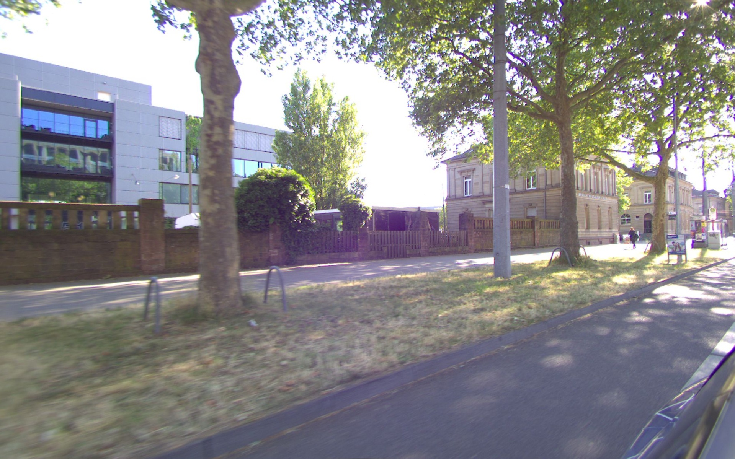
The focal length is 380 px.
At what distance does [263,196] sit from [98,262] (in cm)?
596

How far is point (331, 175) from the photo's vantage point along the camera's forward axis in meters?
30.1

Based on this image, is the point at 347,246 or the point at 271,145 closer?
the point at 347,246

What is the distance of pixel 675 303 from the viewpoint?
7481mm

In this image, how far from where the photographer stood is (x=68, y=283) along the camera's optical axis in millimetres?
10992

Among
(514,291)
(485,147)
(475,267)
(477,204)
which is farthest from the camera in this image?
(477,204)

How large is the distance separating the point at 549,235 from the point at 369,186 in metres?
16.1

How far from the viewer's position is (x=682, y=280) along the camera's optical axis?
10.7 m

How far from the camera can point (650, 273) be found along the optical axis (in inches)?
451

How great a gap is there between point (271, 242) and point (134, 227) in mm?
5000

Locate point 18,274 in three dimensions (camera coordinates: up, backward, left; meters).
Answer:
(-1.36, -10.85, 9.83)

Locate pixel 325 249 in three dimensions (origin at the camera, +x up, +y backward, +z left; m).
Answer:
(-1.11, -17.64, 1.71)

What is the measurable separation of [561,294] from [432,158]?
47.3 ft

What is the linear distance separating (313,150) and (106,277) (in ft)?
66.1

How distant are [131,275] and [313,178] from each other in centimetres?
2244

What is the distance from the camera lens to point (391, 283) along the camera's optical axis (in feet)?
31.9

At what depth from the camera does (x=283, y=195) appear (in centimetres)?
1608

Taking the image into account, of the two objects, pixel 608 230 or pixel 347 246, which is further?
pixel 608 230

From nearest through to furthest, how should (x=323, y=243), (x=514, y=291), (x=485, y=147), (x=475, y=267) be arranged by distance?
(x=514, y=291)
(x=475, y=267)
(x=323, y=243)
(x=485, y=147)

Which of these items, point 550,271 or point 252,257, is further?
point 252,257

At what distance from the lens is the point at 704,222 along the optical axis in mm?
34112

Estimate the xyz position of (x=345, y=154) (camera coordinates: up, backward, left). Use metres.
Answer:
(5.54, -31.11, 1.42)

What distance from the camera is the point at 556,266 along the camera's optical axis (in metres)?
14.2
